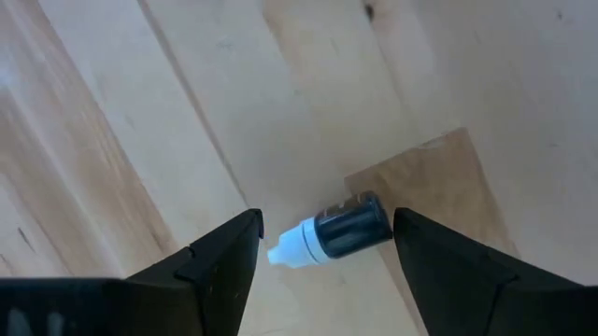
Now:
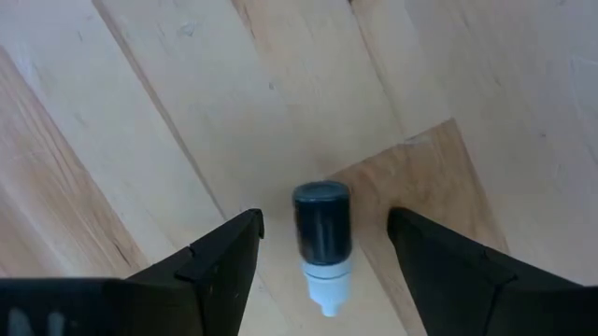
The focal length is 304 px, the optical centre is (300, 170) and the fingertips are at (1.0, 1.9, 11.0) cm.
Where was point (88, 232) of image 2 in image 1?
[128, 219]
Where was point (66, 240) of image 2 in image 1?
[111, 225]
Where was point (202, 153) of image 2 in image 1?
[237, 157]
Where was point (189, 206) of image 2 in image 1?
[220, 201]
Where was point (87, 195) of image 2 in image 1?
[130, 186]
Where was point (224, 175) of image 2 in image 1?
[255, 176]
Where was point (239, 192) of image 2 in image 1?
[268, 190]
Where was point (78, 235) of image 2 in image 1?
[120, 221]
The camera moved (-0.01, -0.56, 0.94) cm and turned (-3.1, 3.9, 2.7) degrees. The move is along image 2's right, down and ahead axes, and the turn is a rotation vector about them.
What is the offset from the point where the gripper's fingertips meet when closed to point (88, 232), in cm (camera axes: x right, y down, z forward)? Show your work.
In image 1: (128, 219)
Lens distortion: small
Without the rotation = (128, 219) rotated by (3.1, -3.9, -2.7) degrees = (103, 213)
Parallax in y = 213 - 232 = -19 px
Pixels from centre = 213 - 170 = 43 px
Depth = (focal length × move down - pixels from centre × move ahead) / parallax = (304 × (-0.56) - 43 × 0.94) / (-19) = (-170.24 - 40.42) / (-19) = -210.66 / (-19) = 11.1 cm
Right of the camera ≈ -7.9 cm
Down from the camera ≈ 2.3 cm
Offset = (right, down, depth) - fingertips = (-7.9, 2.3, 11.1) - (1.0, 1.9, 11.0) = (-8.9, 0.4, 0.1) cm
Between the fingers? no
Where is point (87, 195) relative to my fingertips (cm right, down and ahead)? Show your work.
In image 1: (130, 186)
Lens distortion: small
Without the rotation = (130, 186) rotated by (3.1, -3.9, -2.7) degrees = (103, 179)
Parallax in x = 103 - 87 = 16 px
Pixels from centre = 103 - 300 = -197 px
Depth = (focal length × move right - pixels from centre × move ahead) / parallax = (304 × (-0.01) - (-197) × 0.94) / 16 = (-3.04 - (-185.18)) / 16 = 182.14 / 16 = 11.4 cm
Right of the camera = (x - centre x) × depth / focal length = (87 - 300) × 11.4 / 304 = -8.0 cm
Down from the camera = (y - centre y) × depth / focal length = (195 - 170) × 11.4 / 304 = 0.9 cm
Offset = (right, down, depth) - fingertips = (-8.0, 0.9, 11.4) - (1.0, 1.9, 11.0) = (-9.0, -1.0, 0.4) cm
Between the fingers? no
